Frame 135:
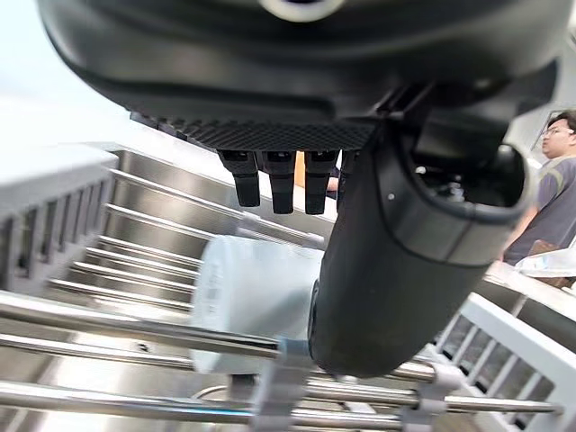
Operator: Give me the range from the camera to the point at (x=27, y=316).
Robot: ~6.1 cm
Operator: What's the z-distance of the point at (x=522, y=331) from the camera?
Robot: ~21.8 cm
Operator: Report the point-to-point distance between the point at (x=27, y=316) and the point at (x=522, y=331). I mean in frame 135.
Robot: ~29.9 cm
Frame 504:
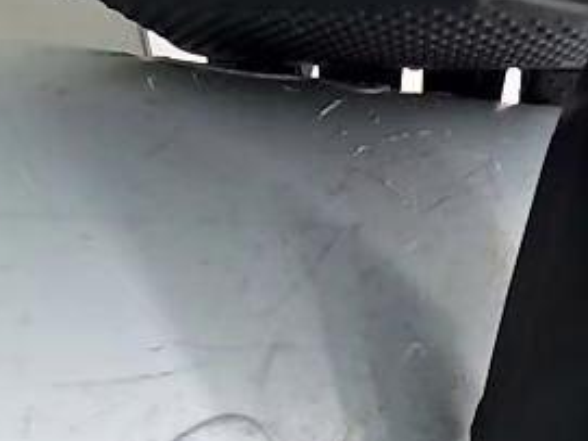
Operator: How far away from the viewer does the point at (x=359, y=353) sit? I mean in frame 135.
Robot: ~7.0 cm
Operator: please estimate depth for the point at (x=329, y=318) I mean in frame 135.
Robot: ~7.2 cm
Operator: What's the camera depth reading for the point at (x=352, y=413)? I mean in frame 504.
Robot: ~7.6 cm
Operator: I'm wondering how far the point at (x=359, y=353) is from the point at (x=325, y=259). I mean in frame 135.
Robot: ~2.6 cm
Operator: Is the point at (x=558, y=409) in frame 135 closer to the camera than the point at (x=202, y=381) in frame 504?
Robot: no
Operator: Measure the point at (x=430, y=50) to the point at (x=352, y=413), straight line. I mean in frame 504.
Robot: ~4.5 cm
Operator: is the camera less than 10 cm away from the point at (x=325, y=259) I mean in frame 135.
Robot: yes
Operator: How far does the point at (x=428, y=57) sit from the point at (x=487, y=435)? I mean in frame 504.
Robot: ~4.5 cm
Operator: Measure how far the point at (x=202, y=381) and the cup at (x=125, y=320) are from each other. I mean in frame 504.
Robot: ~1.1 cm
